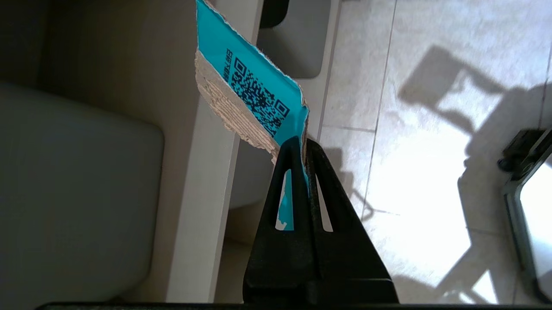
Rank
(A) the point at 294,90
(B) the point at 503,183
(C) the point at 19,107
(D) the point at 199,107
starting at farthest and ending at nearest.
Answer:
1. (B) the point at 503,183
2. (D) the point at 199,107
3. (C) the point at 19,107
4. (A) the point at 294,90

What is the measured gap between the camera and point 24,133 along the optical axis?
0.801ft

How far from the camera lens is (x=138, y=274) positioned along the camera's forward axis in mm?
377

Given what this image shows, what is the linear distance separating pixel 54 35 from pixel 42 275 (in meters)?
0.475

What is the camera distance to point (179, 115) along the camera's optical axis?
16.24 inches

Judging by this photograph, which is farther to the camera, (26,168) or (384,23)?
(384,23)

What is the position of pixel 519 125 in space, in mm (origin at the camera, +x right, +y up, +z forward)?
(542, 71, 619)

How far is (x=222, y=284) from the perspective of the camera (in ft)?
1.684

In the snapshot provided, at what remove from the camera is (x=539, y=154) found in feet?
1.367

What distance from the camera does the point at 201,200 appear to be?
0.391m

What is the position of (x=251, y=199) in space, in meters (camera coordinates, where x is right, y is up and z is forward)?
(-0.058, -0.103, 0.688)

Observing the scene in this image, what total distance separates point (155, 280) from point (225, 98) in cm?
36.2

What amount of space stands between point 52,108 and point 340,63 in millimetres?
678

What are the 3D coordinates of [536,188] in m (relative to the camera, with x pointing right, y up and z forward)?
(0.380, -0.045, 0.406)

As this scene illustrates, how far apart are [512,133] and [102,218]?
79.7cm

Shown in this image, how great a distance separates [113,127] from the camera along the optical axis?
1.083 feet

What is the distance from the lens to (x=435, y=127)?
682 mm

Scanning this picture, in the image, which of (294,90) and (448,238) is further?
(448,238)

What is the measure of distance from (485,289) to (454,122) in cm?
38.6

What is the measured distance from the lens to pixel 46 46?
0.534m

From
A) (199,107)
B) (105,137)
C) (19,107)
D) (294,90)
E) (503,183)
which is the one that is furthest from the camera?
(503,183)

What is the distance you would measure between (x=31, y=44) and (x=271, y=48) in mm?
443

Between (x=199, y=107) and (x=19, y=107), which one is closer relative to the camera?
(x=19, y=107)
